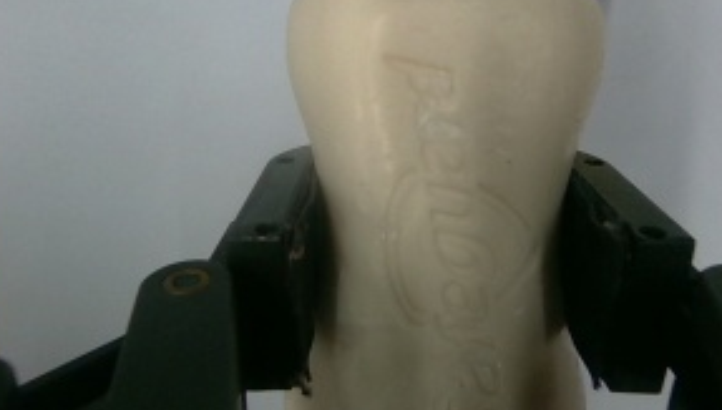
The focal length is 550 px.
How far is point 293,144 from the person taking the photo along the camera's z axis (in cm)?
23.1

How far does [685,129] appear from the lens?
232 millimetres

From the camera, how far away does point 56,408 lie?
63 mm

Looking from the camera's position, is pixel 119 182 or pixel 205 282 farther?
pixel 119 182

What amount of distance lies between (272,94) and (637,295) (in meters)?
0.180

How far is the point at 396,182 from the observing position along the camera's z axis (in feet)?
0.225

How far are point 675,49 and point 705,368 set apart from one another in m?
0.205

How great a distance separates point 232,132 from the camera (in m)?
0.228

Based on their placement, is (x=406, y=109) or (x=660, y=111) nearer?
(x=406, y=109)

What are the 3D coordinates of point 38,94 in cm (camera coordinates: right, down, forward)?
(-13.1, -4.5, 22.3)

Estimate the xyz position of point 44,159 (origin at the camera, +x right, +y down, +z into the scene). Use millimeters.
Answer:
(-131, -19, 229)

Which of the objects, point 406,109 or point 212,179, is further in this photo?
point 212,179

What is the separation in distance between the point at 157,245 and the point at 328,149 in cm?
18.6

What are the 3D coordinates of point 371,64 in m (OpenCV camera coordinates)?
(0.001, -0.017, 0.066)

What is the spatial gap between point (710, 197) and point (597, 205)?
202mm

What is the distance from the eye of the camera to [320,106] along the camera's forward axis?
0.073m

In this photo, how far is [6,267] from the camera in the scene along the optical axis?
0.239m

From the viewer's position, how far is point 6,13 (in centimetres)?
21.6

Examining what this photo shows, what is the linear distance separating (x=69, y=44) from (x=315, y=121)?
19.0cm

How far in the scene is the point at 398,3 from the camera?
65 mm
